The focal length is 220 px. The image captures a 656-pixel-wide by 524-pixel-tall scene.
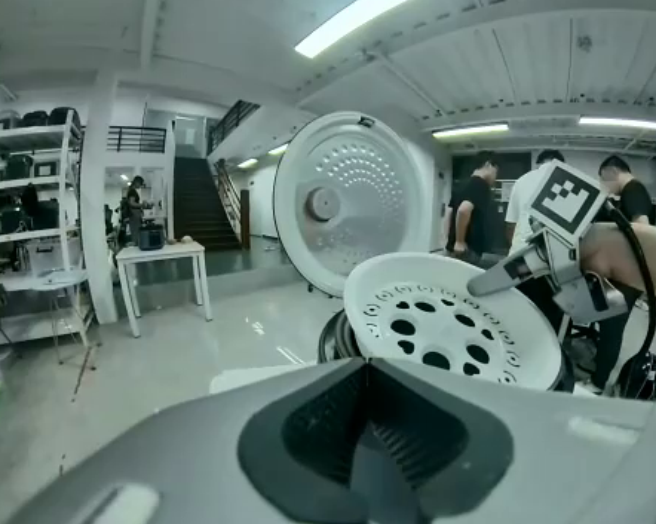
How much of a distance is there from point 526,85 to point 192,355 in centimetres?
452.2

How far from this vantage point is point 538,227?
170 millimetres

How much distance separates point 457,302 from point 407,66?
2.882 m

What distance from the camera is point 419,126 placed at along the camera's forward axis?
329.9 cm

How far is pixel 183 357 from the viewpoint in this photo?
162.6 centimetres

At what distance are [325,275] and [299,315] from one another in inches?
88.46

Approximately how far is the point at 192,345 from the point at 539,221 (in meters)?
2.278

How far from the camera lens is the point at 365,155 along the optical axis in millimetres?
301

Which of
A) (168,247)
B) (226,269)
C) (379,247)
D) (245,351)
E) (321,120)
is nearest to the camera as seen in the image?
(321,120)

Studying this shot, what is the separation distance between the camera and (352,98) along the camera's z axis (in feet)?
9.222

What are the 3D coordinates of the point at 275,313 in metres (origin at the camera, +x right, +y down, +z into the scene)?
(-0.585, 0.572, 2.459)

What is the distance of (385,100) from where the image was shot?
2762mm

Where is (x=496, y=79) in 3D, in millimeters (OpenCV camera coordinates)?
(1929, -2188, 1707)

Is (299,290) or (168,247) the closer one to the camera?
(168,247)

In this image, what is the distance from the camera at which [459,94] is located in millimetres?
2258

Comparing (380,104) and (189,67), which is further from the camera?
(380,104)

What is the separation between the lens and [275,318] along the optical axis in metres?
2.361

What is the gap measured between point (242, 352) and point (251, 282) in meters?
1.600

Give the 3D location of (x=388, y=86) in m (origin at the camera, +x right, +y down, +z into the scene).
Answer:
(0.722, -2.309, 2.380)

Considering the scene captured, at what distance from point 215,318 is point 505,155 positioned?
546.2 centimetres

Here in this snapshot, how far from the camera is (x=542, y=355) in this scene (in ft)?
0.496

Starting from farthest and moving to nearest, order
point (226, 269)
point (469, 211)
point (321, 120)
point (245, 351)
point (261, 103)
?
point (226, 269)
point (261, 103)
point (245, 351)
point (469, 211)
point (321, 120)
